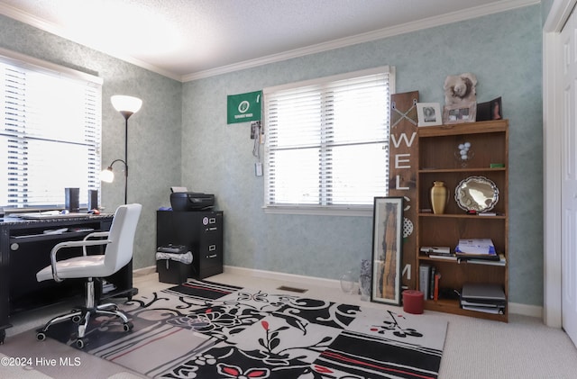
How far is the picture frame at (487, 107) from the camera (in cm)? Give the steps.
Edge pixels: (476, 109), (501, 109)
True size ~ 22.1 cm
Size in the image = 501 - 476 = 25 px
Focal length ~ 330 px
Depth = focal length * true size / size in the image = 330 * 22.1 / 25 = 291.7 cm
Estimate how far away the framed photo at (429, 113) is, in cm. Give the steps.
Edge pixels: (417, 114), (441, 114)
True size ~ 22.8 cm
Size in the image = 441 - 417 = 24 px
Depth = focal length * true size / size in the image = 330 * 22.8 / 24 = 313.5 cm
